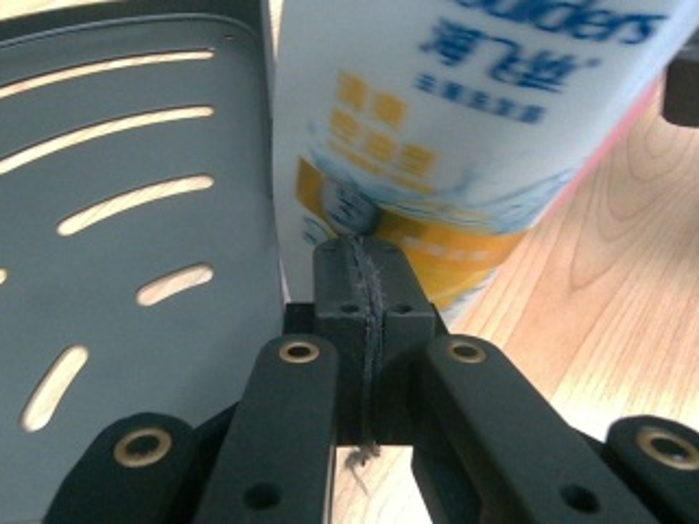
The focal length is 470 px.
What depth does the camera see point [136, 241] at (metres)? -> 0.155
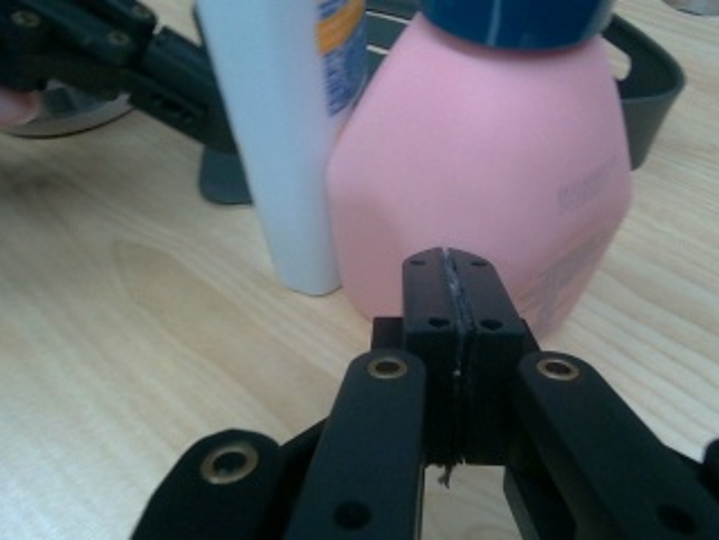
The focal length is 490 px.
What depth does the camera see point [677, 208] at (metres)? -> 0.212
